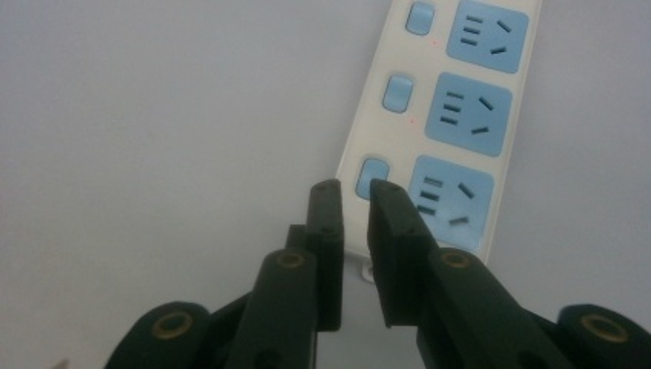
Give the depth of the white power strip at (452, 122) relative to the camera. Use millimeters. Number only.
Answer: 150
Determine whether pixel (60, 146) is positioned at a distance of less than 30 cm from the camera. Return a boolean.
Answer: True
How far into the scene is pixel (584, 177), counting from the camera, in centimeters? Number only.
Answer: 17.6
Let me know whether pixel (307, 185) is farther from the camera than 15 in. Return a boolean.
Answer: False
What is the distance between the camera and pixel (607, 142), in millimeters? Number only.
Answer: 181
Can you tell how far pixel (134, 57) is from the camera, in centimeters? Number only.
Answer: 19.2
